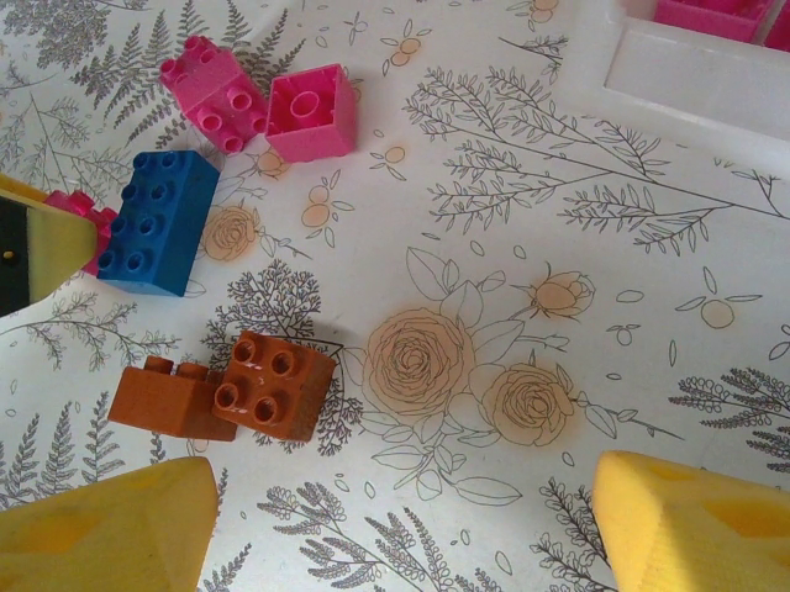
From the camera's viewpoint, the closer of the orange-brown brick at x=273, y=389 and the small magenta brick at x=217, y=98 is the orange-brown brick.
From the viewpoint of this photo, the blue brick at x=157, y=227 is eight inches away.
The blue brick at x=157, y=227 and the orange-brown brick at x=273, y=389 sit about four inches from each other.
